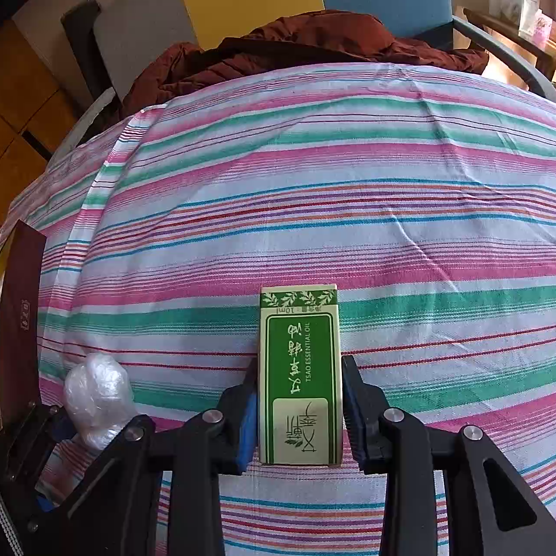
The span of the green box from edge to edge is 3.0 cm.
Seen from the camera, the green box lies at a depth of 9.1 cm.
